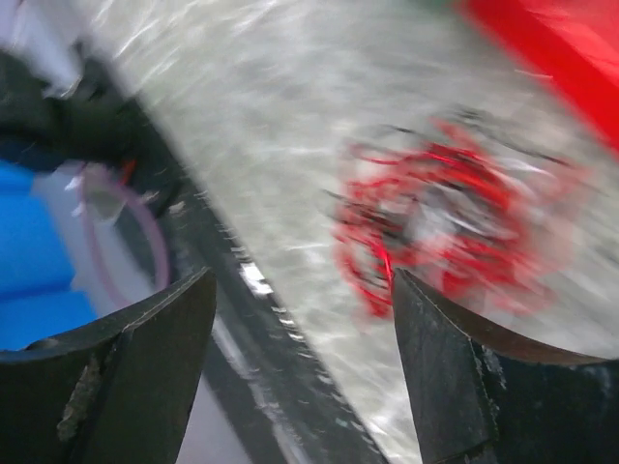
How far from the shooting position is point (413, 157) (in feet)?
0.766

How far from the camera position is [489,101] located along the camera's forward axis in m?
0.209

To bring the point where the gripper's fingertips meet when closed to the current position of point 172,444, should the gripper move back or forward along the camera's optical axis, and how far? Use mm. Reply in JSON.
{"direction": "back", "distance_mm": 43}

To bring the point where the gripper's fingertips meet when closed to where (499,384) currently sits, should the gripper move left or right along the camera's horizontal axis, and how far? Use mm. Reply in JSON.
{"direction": "right", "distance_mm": 35}

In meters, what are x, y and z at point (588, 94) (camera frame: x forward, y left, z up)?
(0.155, -0.112, 0.056)

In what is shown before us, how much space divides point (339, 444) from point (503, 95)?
0.836ft

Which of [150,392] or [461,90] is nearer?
[150,392]

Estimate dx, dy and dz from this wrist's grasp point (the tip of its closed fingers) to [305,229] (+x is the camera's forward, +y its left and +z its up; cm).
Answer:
(13.2, 0.4, 1.9)

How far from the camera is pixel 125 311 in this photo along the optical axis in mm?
99

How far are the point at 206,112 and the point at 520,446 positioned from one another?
0.328 m

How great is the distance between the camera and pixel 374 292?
0.254 meters

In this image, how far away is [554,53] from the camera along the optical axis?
0.522ft

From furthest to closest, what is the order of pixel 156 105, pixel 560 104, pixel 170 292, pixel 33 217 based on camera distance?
pixel 33 217 > pixel 156 105 > pixel 560 104 > pixel 170 292

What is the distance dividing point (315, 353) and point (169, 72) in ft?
0.930

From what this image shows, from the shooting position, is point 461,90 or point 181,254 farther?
point 181,254

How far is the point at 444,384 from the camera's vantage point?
0.088m

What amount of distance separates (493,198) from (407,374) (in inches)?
5.06

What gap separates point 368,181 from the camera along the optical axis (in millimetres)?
251

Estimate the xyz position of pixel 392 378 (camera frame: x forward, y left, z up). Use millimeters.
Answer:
(251, -50, -98)

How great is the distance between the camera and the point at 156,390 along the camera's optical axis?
9.5cm

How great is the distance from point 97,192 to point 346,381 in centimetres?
34.3

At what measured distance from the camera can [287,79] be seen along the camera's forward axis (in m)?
0.280

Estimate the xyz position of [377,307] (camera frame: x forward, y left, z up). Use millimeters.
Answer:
(254, -40, -52)

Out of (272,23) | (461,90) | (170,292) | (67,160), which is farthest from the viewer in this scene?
(67,160)

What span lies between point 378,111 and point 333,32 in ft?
0.218

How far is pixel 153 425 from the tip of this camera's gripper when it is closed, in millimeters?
73

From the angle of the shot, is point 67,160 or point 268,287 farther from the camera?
point 67,160
